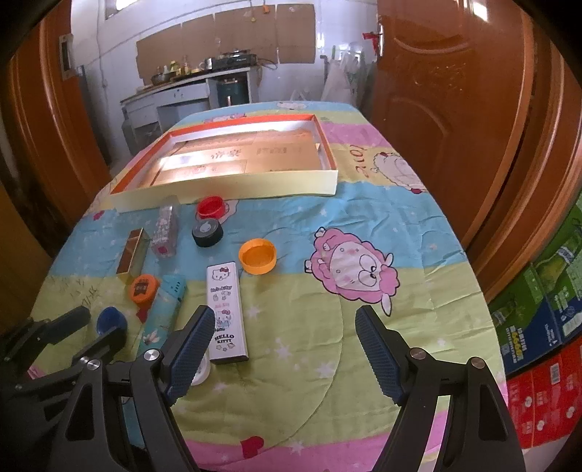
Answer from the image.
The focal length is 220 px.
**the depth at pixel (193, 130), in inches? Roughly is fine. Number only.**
15

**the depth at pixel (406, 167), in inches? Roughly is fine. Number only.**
12

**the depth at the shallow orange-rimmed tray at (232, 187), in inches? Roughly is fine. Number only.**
9

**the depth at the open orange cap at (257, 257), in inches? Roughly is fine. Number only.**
7

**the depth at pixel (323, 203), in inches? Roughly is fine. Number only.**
9

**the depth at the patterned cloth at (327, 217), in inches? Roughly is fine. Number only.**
9

